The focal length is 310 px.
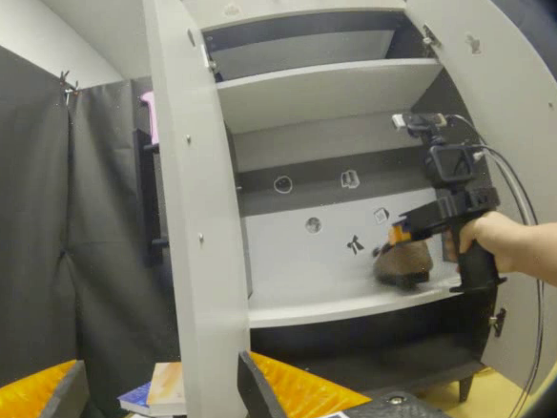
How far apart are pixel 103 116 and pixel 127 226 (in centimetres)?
60.4

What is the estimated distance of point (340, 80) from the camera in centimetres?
58.6

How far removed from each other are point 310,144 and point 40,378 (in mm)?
789

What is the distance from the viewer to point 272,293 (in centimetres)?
76.6

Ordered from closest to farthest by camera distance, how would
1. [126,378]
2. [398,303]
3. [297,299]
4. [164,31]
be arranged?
1. [164,31]
2. [398,303]
3. [297,299]
4. [126,378]

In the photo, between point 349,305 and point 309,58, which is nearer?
point 349,305

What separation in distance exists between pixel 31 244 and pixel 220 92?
3.025ft

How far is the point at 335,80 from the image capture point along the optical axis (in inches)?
23.09

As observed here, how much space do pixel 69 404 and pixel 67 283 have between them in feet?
3.944

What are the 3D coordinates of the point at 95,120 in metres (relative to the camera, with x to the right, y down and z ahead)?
(-0.801, -0.475, 1.150)

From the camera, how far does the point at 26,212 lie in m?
0.826

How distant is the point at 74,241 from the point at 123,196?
315mm

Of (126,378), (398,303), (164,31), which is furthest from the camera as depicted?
(126,378)

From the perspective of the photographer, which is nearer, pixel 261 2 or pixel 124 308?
pixel 261 2

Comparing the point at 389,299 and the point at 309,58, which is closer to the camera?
the point at 389,299

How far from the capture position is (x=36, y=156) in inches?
36.10

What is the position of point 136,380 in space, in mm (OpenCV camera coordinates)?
(-518, 849, 1011)

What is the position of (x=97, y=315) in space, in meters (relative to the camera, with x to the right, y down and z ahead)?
(-0.707, 0.521, 1.026)

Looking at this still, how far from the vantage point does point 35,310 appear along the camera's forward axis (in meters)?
0.786

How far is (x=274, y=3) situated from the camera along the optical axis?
56.1 cm

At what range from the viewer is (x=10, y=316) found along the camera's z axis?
0.664 m

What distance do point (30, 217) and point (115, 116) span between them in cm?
64.8

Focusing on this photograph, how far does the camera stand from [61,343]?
34.52 inches
